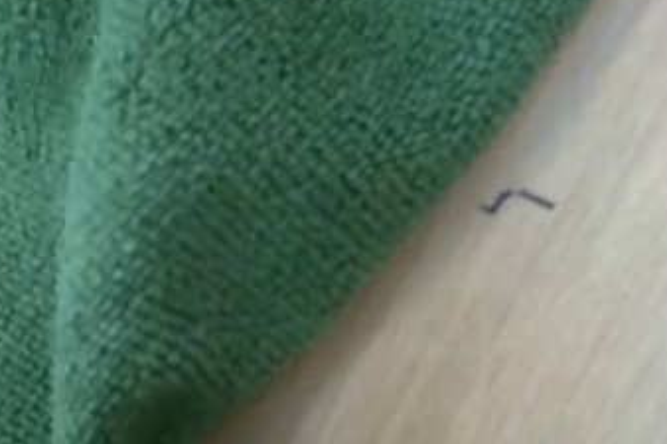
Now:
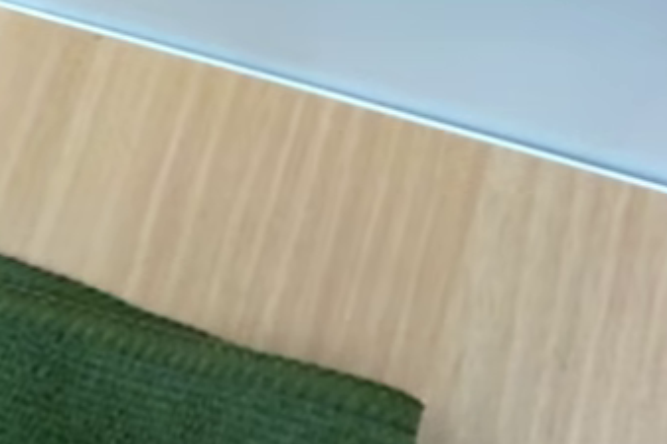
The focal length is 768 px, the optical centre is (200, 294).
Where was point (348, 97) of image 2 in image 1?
out of view
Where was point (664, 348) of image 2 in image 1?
out of view
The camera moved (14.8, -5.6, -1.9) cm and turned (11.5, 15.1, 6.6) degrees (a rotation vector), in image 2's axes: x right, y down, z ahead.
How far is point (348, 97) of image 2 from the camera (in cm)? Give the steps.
Match in image 1: out of view, so can't triangulate
Depth ≈ 14.6 cm
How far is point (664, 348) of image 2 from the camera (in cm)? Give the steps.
Match in image 1: out of view, so can't triangulate
Depth ≈ 13.1 cm
